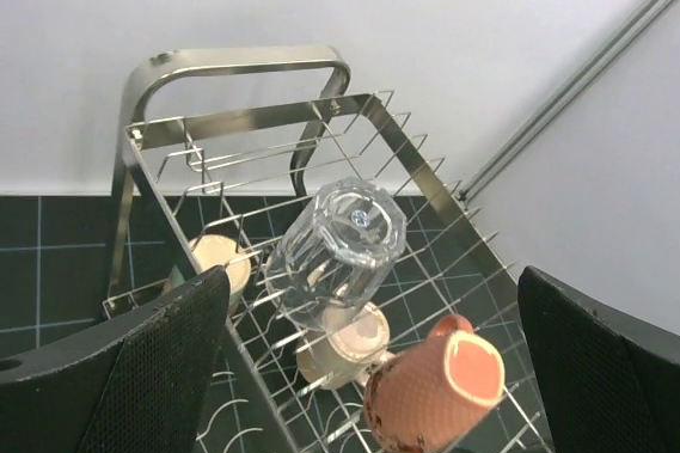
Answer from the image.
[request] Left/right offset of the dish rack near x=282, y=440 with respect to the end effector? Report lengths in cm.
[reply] left 5.4 centimetres
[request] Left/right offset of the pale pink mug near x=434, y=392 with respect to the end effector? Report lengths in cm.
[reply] right 3.3 centimetres
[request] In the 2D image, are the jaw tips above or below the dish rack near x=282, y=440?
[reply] above
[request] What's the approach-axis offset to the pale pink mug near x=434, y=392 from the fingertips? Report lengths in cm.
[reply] 1.6 centimetres
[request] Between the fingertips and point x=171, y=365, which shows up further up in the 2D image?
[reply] the fingertips
